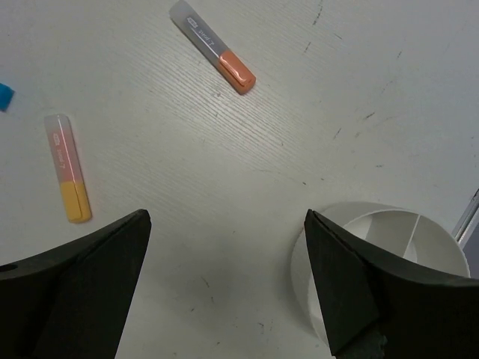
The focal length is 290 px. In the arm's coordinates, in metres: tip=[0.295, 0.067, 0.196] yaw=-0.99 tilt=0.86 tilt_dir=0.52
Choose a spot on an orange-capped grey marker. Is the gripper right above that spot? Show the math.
Orange-capped grey marker: pixel (185, 18)
Where the gripper would land: (223, 194)
Offset right in the image: about -0.042 m
Offset up in the image: about 0.189 m
Image right, in the arm's axes = (cos(yaw), sin(yaw)) = (cos(-0.99), sin(-0.99)) = (0.549, -0.836)
Image up, in the arm's axes = (-sin(yaw), cos(yaw)) = (0.836, 0.549)
Move = offset right * image right + offset up * image up = -0.042 * (0.549, -0.836) + 0.189 * (0.836, 0.549) = (0.135, 0.139) m
Goal = tip + move = (0.295, 0.067) + (0.135, 0.139) = (0.430, 0.206) m
Length of the move = sqrt(0.135^2 + 0.139^2) = 0.194 m
Lined up (within 0.02 m)? 0.194 >= 0.02, so no
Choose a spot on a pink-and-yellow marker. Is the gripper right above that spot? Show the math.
Pink-and-yellow marker: pixel (57, 123)
Where the gripper would land: (223, 194)
Offset right in the image: about -0.178 m
Offset up in the image: about 0.075 m
Image right, in the arm's axes = (cos(yaw), sin(yaw)) = (cos(-0.99), sin(-0.99)) = (0.549, -0.836)
Image up, in the arm's axes = (-sin(yaw), cos(yaw)) = (0.836, 0.549)
Move = offset right * image right + offset up * image up = -0.178 * (0.549, -0.836) + 0.075 * (0.836, 0.549) = (-0.035, 0.190) m
Goal = tip + move = (0.295, 0.067) + (-0.035, 0.190) = (0.260, 0.257) m
Length of the move = sqrt((-0.035)^2 + 0.190^2) = 0.193 m
Lined up (within 0.02 m)? 0.193 >= 0.02, so no
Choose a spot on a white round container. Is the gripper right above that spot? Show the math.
White round container: pixel (400, 231)
Where the gripper would land: (223, 194)
Offset right in the image: about 0.160 m
Offset up in the image: about -0.030 m
Image right, in the arm's axes = (cos(yaw), sin(yaw)) = (cos(-0.99), sin(-0.99)) = (0.549, -0.836)
Image up, in the arm's axes = (-sin(yaw), cos(yaw)) = (0.836, 0.549)
Move = offset right * image right + offset up * image up = 0.160 * (0.549, -0.836) + (-0.030) * (0.836, 0.549) = (0.063, -0.150) m
Goal = tip + move = (0.295, 0.067) + (0.063, -0.150) = (0.358, -0.083) m
Length of the move = sqrt(0.063^2 + (-0.150)^2) = 0.163 m
Lined up (within 0.02 m)? 0.163 >= 0.02, so no
